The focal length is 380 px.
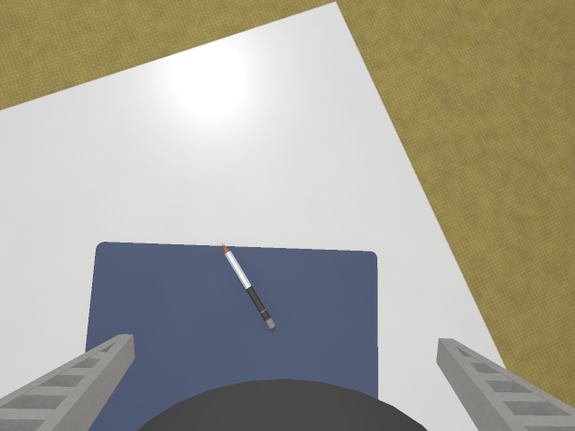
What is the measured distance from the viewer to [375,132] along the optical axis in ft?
1.452

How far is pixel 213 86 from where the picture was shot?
43.3 centimetres

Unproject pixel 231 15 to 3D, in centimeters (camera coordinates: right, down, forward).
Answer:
(-20.2, -72.1, 137.9)

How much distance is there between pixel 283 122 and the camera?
0.434m

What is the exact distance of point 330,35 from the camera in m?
0.455

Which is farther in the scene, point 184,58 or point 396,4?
point 396,4

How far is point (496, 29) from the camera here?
147.3 centimetres

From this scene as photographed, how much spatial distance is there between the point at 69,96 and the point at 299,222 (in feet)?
0.935

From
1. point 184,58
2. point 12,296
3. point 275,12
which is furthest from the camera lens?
point 275,12

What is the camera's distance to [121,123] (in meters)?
0.417

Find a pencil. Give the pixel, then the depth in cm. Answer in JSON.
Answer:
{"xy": [248, 288], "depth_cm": 39.6}

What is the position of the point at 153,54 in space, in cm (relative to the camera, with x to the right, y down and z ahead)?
(-46.8, -56.1, 133.0)

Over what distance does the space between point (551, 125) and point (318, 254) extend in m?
1.448

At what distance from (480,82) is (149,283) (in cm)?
146.8

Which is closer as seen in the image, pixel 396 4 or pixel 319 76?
pixel 319 76

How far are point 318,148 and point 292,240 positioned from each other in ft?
0.356

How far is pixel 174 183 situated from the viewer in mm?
413

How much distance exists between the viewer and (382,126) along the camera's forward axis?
17.50 inches
